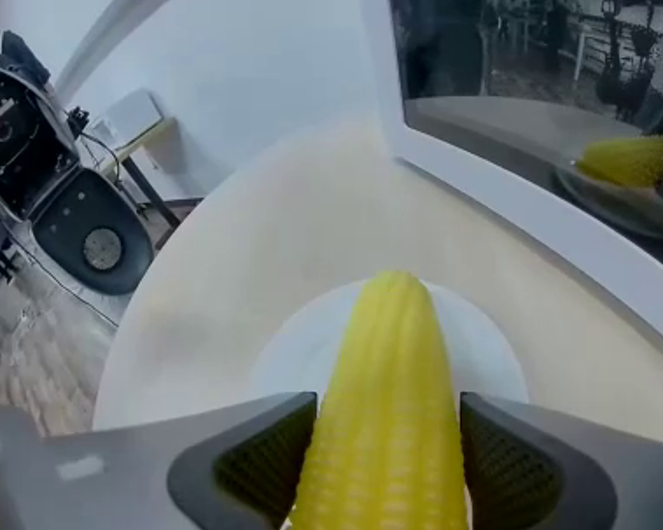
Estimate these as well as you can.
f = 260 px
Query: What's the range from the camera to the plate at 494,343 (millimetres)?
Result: 126 millimetres
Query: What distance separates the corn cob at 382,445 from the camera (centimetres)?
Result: 8.3 centimetres
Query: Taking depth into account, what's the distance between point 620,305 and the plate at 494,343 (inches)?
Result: 4.0 inches
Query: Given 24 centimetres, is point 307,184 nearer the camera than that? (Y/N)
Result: N
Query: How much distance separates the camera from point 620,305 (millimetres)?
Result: 109 millimetres
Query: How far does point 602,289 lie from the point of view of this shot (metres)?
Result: 0.121 metres
